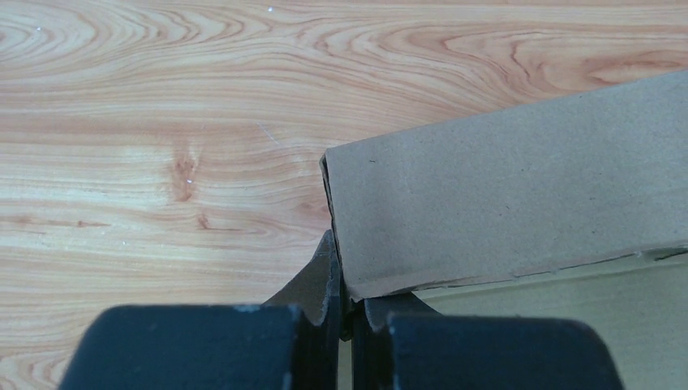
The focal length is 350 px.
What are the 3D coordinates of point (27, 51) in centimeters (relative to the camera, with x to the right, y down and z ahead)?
(-21.6, -9.8, 23.3)

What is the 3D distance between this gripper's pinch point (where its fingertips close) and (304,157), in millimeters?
71

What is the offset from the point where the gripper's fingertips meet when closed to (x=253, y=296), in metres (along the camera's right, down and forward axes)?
(-0.051, 0.036, 0.040)

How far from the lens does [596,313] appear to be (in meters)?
0.168

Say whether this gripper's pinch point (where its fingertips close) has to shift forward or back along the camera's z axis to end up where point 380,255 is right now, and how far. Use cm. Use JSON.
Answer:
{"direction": "back", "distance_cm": 5.7}

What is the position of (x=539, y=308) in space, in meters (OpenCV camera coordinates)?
(0.093, 0.054, 0.170)

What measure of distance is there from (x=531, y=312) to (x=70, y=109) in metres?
0.294

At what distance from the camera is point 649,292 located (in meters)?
0.166

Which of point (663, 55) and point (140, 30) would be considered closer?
point (663, 55)

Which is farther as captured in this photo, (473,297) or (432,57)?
(432,57)

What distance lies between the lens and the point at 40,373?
191 millimetres

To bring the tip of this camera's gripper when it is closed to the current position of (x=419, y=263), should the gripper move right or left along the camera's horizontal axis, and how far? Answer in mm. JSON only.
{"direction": "right", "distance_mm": 19}

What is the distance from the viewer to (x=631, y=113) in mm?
97

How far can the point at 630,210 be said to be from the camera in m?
0.089

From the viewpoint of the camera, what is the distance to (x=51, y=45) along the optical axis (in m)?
0.232

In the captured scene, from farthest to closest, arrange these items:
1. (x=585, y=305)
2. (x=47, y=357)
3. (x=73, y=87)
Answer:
1. (x=73, y=87)
2. (x=47, y=357)
3. (x=585, y=305)

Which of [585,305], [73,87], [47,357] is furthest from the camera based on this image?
[73,87]

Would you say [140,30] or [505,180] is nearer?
[505,180]

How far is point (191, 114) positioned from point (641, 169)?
0.712 feet

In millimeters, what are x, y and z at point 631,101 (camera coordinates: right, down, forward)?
(80, -27, 98)

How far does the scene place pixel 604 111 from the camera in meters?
0.098

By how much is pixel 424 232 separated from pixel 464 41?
0.160m

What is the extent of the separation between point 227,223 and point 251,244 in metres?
0.019

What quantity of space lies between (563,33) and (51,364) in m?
0.345

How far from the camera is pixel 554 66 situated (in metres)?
0.199

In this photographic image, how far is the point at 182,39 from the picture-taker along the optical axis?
224mm

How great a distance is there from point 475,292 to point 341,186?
10.9 centimetres
